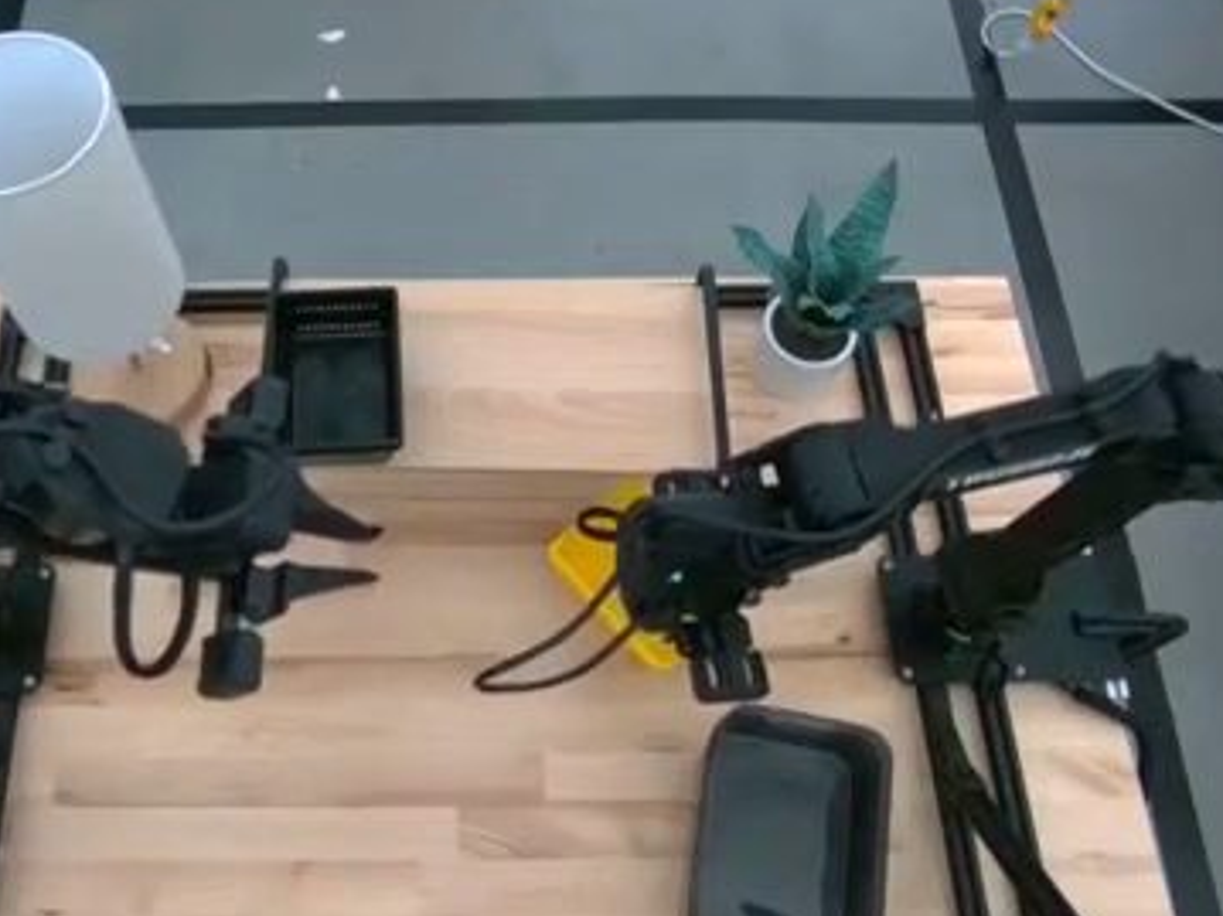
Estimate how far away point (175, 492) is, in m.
0.584
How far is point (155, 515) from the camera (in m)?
0.573
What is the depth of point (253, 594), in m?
0.591
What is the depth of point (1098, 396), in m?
0.650
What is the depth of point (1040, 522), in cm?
82.9
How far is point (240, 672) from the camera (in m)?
0.567
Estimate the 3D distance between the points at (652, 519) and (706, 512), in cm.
3.5
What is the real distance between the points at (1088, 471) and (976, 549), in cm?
14.2
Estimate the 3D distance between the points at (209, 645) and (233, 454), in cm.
11.0
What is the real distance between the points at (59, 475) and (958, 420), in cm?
51.8
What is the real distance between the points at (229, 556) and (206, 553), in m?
0.015
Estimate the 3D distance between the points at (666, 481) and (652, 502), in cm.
14.9
